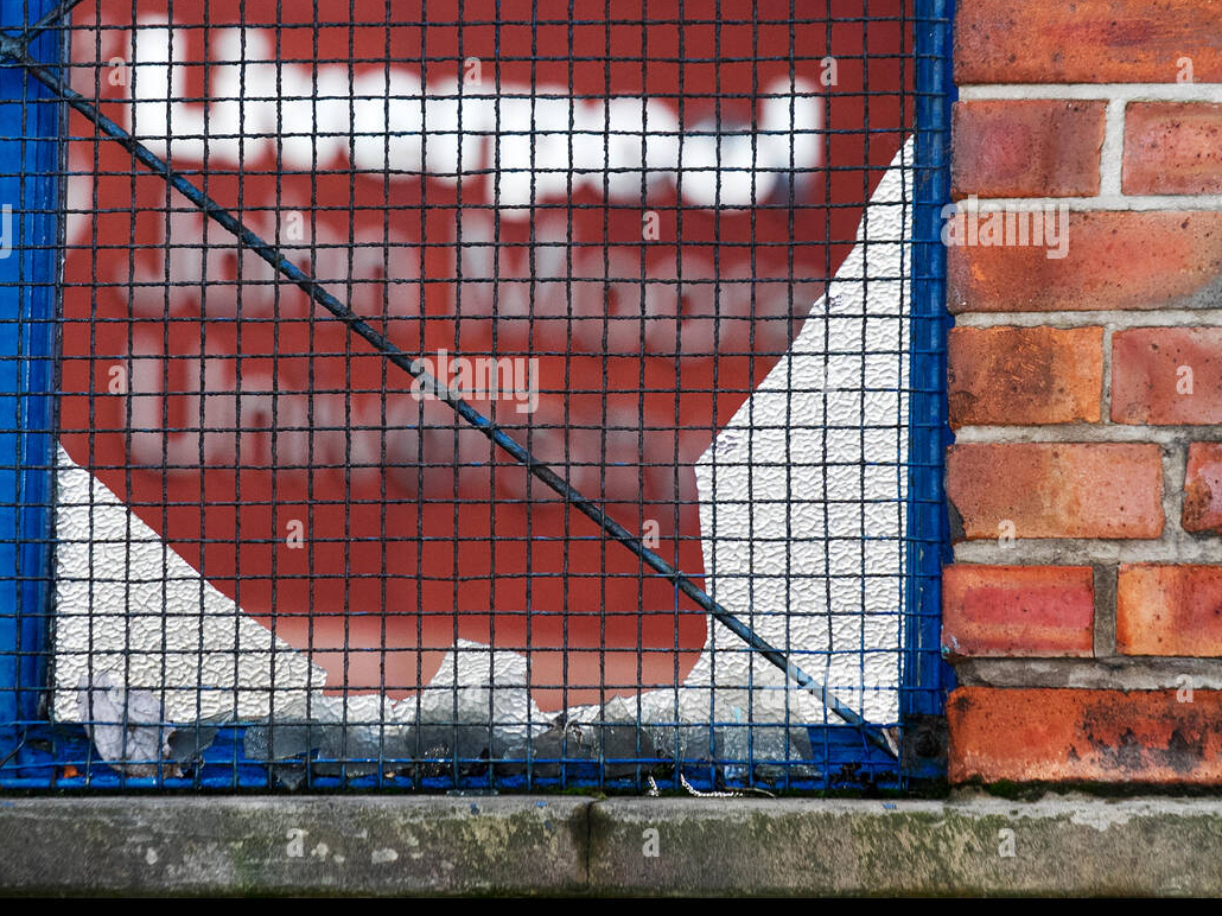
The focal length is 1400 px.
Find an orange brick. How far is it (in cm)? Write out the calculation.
Location: (1056, 490)
Endpoints: (947, 487), (1159, 494)
Size in the image = √((1159 − 947)² + (494 − 487)²) = 212 px
Actual size ≈ 14.7 cm
Depth = focal length × actual size / size in the image = 1400 × 14.7 / 212 = 97.1 cm
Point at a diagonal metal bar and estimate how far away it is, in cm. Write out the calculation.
Location: (452, 402)
Endpoints: (26, 57), (896, 754)
Size in the image = √((896 − 26)² + (754 − 57)²) = 1115 px
Actual size ≈ 83.8 cm
Depth = focal length × actual size / size in the image = 1400 × 83.8 / 1115 = 105.2 cm
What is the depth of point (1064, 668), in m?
0.97
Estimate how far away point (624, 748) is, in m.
1.08
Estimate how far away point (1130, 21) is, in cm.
95.3
